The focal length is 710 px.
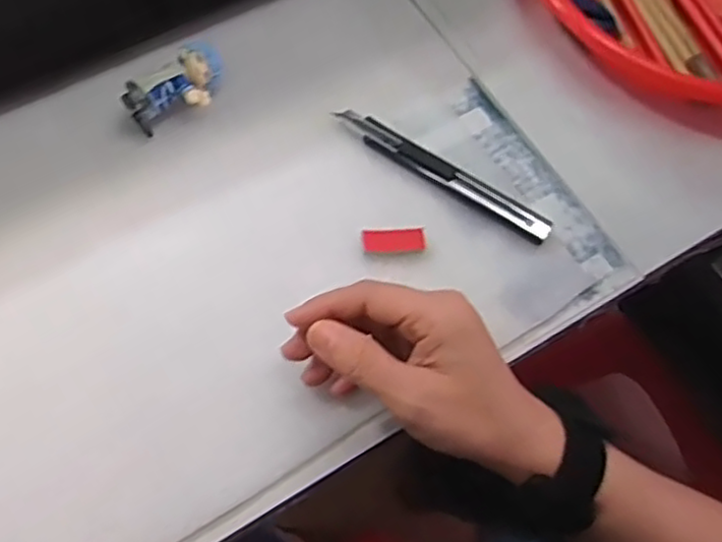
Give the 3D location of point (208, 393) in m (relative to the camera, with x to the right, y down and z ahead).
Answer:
(-0.079, 0.063, 0.358)

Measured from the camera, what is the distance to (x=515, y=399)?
0.332 meters

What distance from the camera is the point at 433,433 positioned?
1.025 feet

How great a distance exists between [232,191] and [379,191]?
0.084 m

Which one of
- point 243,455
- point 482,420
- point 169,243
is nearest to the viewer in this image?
point 482,420

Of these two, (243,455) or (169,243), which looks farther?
(169,243)

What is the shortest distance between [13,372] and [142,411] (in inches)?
2.77

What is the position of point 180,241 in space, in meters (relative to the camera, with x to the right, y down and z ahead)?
(-0.101, -0.016, 0.386)

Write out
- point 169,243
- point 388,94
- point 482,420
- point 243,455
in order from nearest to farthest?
1. point 482,420
2. point 243,455
3. point 169,243
4. point 388,94

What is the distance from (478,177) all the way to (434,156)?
28 mm

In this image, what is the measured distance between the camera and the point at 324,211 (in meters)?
0.395

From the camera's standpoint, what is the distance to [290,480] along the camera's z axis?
34.8 cm

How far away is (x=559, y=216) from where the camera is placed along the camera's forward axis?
0.422 metres

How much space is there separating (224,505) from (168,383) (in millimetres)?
68

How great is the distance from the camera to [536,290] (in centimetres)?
40.0

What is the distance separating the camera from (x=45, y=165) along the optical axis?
1.299ft

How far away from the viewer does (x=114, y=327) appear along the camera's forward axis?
14.31 inches

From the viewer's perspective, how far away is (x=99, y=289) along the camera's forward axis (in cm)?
37.0

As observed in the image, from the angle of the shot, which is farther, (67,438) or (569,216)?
(569,216)

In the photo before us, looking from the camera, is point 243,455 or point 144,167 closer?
point 243,455

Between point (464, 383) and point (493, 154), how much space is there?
16.9 centimetres

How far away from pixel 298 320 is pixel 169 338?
0.081 meters

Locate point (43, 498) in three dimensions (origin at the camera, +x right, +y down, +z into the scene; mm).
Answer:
(-153, 110, 326)
